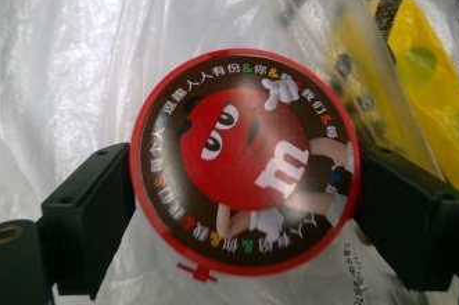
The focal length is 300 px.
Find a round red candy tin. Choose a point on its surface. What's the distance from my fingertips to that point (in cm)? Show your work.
Where the fingertips would meet: pixel (238, 156), depth ≈ 11.2 cm
Round red candy tin: pixel (244, 161), depth ≈ 6.9 cm
Forward = object depth − fingertip depth = 6.9 − 11.2 = -4.3 cm
Right of the fingertips ≈ -0.2 cm
Down from the fingertips ≈ -0.1 cm
Distance = √(forward² + right² + down²) = √((-4.3)² + (-0.2)² + (-0.1)²) = 4.3 cm
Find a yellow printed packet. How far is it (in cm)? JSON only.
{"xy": [437, 103], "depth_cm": 8.9}
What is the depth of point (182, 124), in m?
0.07
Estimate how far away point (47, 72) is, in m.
0.16
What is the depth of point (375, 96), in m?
0.11
